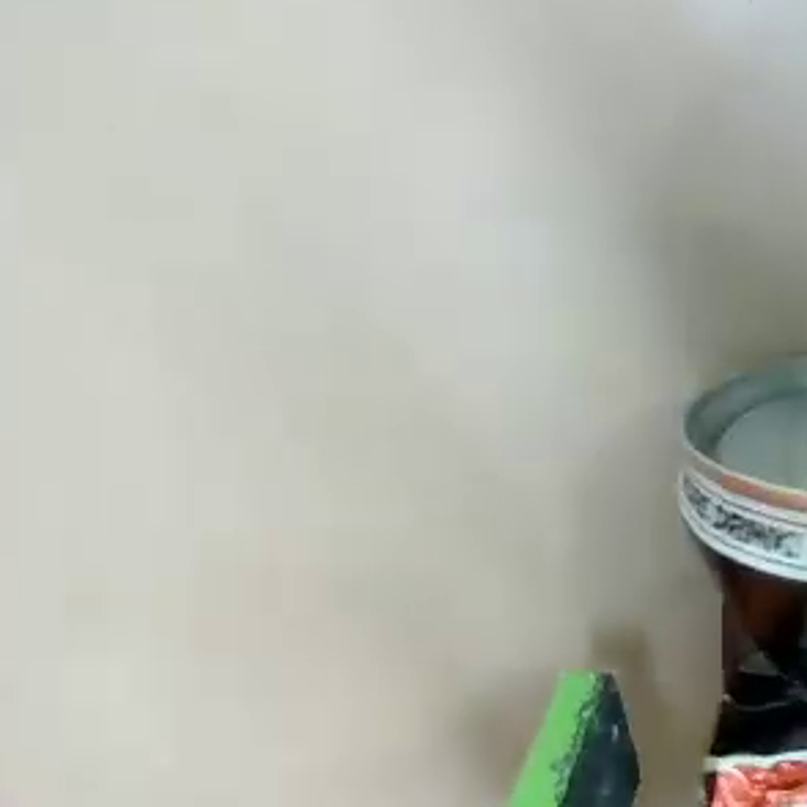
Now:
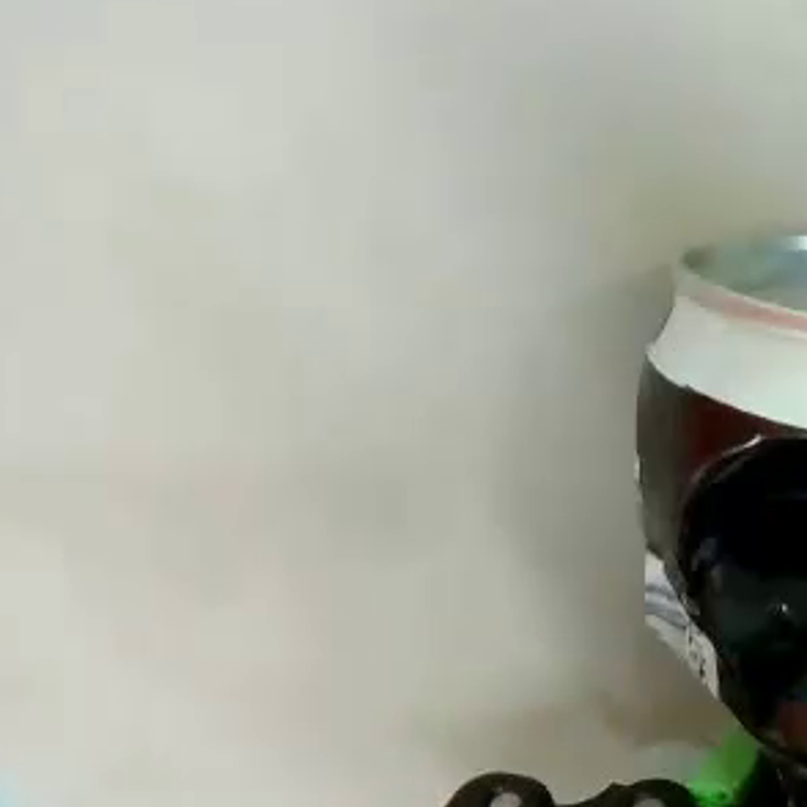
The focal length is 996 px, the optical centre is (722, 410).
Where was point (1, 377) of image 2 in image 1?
[27, 588]
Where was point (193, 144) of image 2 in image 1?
[146, 404]
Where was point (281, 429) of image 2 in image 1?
[251, 621]
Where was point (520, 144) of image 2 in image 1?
[393, 388]
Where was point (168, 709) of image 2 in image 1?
out of view
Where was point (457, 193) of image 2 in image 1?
[352, 431]
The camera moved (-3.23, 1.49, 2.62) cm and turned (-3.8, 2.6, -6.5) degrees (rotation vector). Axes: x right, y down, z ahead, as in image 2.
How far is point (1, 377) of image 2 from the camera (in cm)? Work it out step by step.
Match in image 1: (27, 588)
Lens distortion: too large to triangulate
Depth ≈ 14.2 cm
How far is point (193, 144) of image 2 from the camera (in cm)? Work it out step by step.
Match in image 1: (146, 404)
Lens distortion: too large to triangulate
Depth ≈ 12.6 cm
